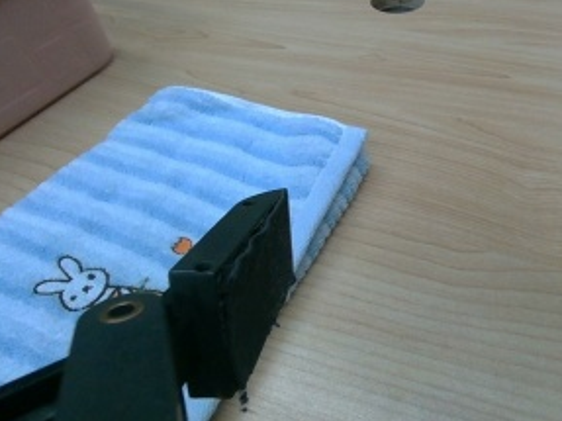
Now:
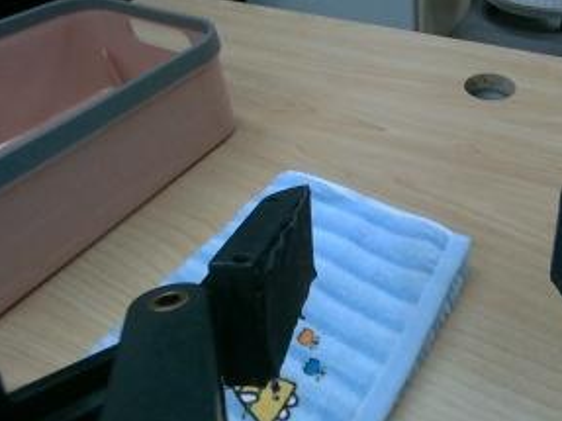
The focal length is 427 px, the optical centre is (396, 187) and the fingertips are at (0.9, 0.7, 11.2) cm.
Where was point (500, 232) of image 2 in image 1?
[405, 130]
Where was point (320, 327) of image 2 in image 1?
[198, 235]
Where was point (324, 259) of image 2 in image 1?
[205, 168]
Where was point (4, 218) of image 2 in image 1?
out of view
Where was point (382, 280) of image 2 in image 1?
[272, 182]
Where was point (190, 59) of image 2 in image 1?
out of view
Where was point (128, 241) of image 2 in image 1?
out of view
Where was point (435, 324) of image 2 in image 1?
[328, 216]
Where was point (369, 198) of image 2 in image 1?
[256, 104]
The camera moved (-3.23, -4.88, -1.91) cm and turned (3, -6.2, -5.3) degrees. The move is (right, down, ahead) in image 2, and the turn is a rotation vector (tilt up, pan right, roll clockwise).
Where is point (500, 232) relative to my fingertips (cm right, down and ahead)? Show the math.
Match in image 1: (405, 130)
Lens distortion: small
With the camera's turn undone = (405, 130) rotated by (-3, 6.2, 5.3) degrees = (456, 155)
Shift in y = 155 - 232 = -77 px
Pixels from centre = 155 - 187 = -32 px
Depth = (focal length * move down - pixels from centre * move ahead) / shift = (427 * (-4.88) - (-32) * (-1.91)) / (-77) = (-2083.76 - 61.12) / (-77) = -2144.88 / (-77) = 27.9 cm
Right of the camera = (x - centre x) * depth / focal length = (500 - 396) * 27.9 / 427 = 6.8 cm
Down from the camera = (y - centre y) * depth / focal length = (232 - 187) * 27.9 / 427 = 2.9 cm
Offset = (right, down, depth) - fingertips = (6.8, 2.9, 27.9) - (0.9, 0.7, 11.2) = (5.9, 2.2, 16.7) cm
Is that point where the fingertips would close? no
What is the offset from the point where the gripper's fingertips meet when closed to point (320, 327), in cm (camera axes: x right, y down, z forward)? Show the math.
Match in image 1: (198, 235)
Lens distortion: small
With the camera's turn undone = (198, 235) rotated by (-3, 6.2, 5.3) degrees = (246, 239)
Shift in y = 239 - 327 = -88 px
Pixels from centre = 239 - 187 = 52 px
Depth = (focal length * move down - pixels from centre * move ahead) / shift = (427 * (-4.88) - 52 * (-1.91)) / (-88) = (-2083.76 - (-99.32)) / (-88) = -1984.44 / (-88) = 22.6 cm
Right of the camera = (x - centre x) * depth / focal length = (320 - 396) * 22.6 / 427 = -4.0 cm
Down from the camera = (y - centre y) * depth / focal length = (327 - 187) * 22.6 / 427 = 7.4 cm
Offset = (right, down, depth) - fingertips = (-4.0, 7.4, 22.6) - (0.9, 0.7, 11.2) = (-4.9, 6.7, 11.4) cm
Is that point where the fingertips would close? no
